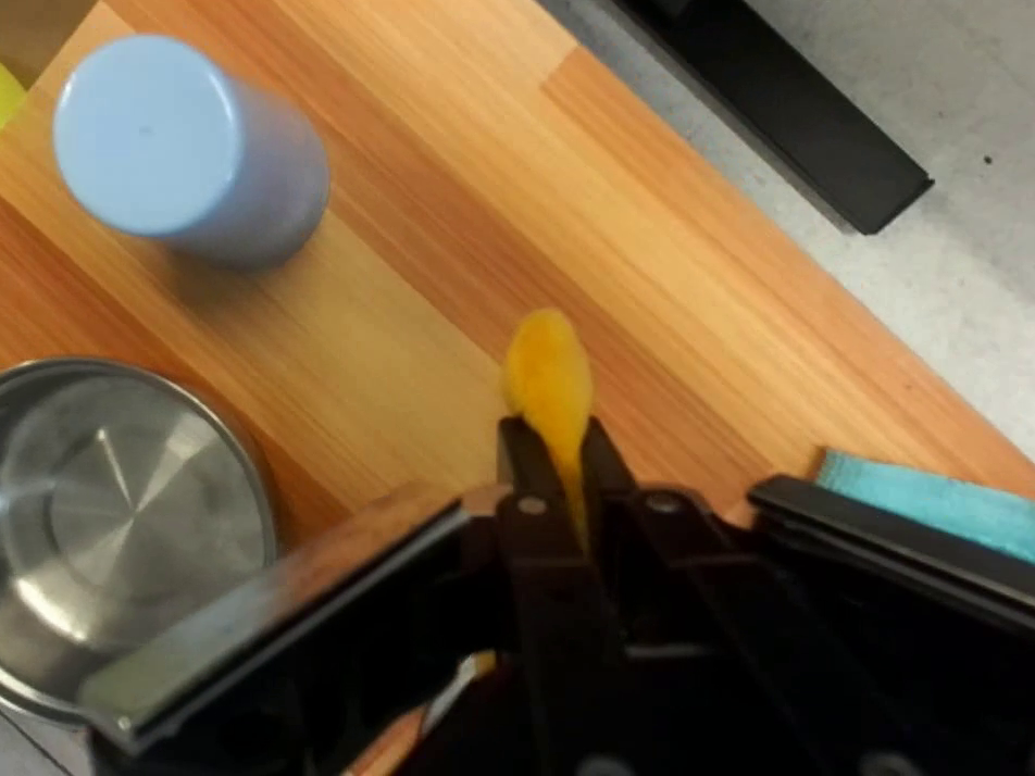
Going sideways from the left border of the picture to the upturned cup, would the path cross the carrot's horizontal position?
no

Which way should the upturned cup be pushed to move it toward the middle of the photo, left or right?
right

